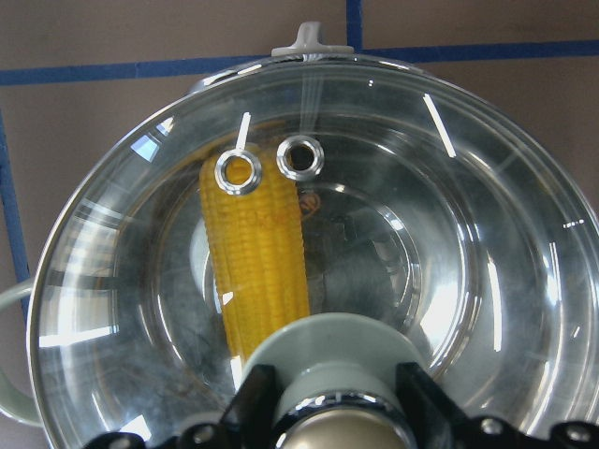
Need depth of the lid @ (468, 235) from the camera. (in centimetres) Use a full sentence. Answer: Relative to the camera, the lid @ (468, 235) sits at a depth of 24.0 centimetres.
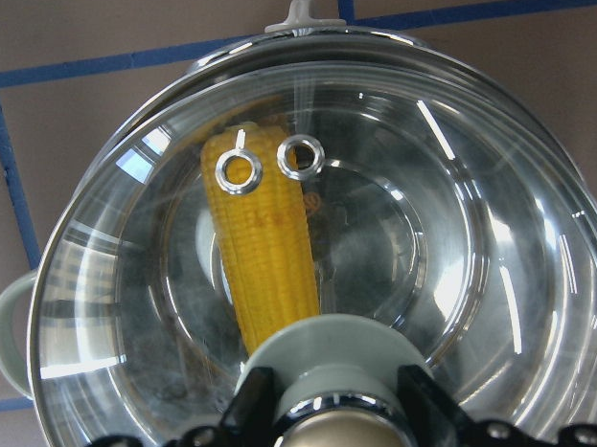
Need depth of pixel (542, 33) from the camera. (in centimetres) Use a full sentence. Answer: Relative to the camera, pixel (542, 33) sits at a depth of 28.5 centimetres.
